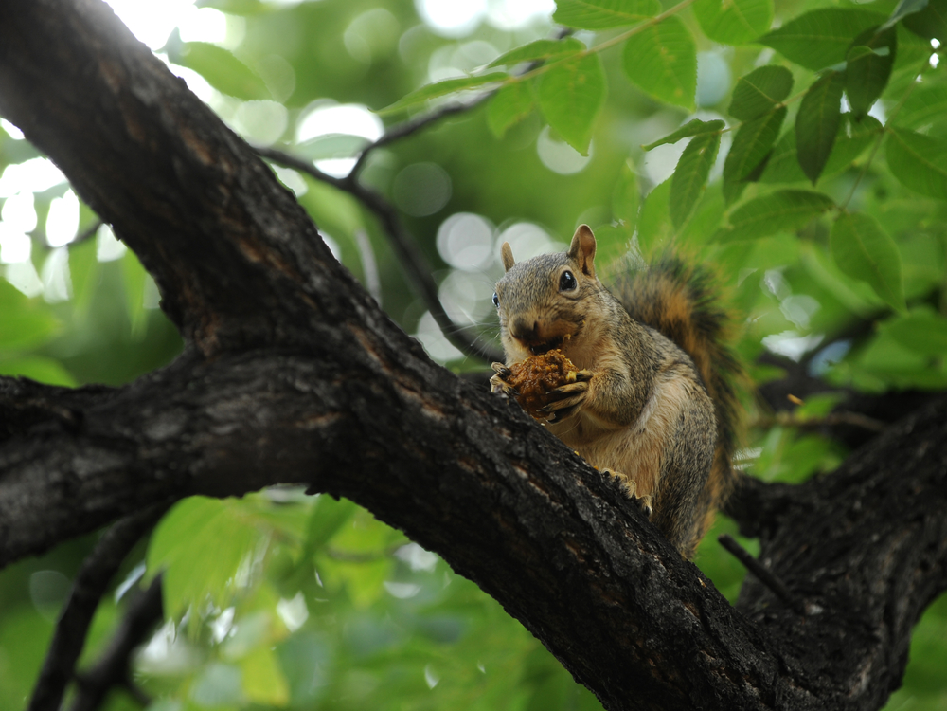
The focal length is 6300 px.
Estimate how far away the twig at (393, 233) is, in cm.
415.0
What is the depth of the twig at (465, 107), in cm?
420.0
